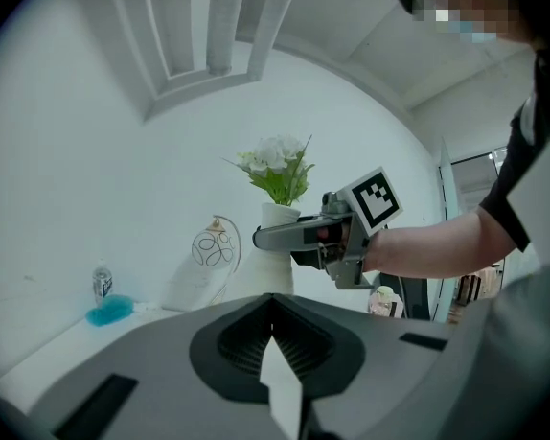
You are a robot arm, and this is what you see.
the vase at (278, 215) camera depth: 19.3 centimeters
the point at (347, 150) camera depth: 78.6 centimeters
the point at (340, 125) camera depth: 79.7 centimeters
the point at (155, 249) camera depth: 46.6 centimeters
